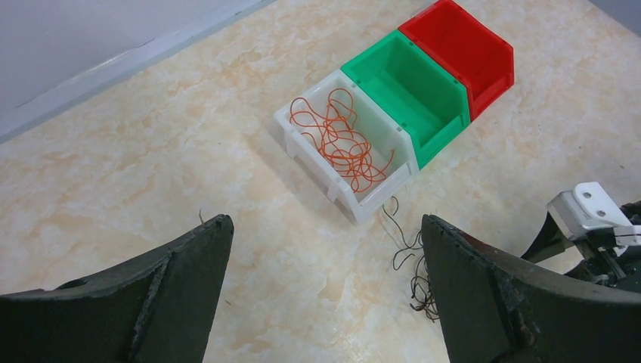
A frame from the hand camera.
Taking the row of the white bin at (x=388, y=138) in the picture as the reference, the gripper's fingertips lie below it.
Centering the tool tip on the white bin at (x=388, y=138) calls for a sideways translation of 3.4 inches to the right.
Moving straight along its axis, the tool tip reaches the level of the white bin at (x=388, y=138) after 10.3 inches.
